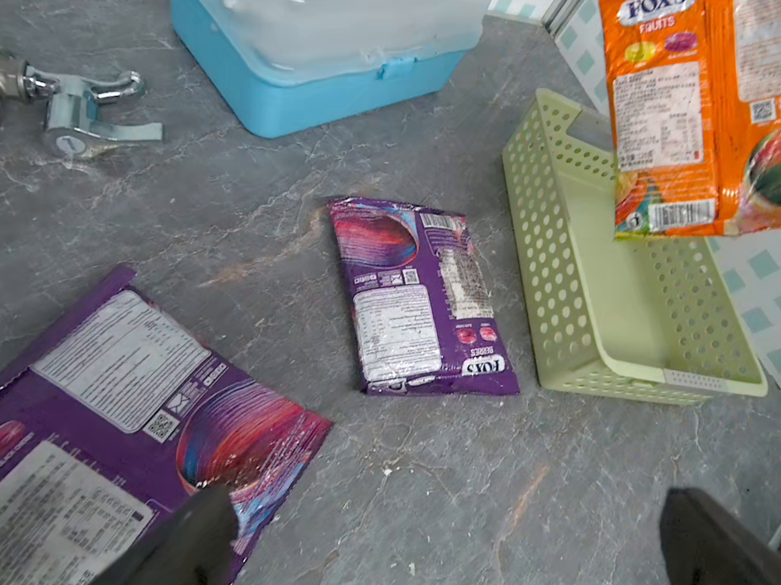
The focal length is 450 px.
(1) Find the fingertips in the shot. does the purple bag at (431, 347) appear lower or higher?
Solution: Higher.
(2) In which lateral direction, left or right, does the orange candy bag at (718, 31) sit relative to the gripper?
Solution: Right.
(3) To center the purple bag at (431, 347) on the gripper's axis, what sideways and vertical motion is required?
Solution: Left by 0.6cm, down by 11.8cm.
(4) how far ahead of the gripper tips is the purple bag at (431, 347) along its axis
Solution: About 21.4cm.
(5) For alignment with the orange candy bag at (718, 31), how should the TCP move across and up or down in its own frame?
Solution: Right by 16.7cm, up by 8.2cm.
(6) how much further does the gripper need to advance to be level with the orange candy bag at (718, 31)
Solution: About 23.8cm.
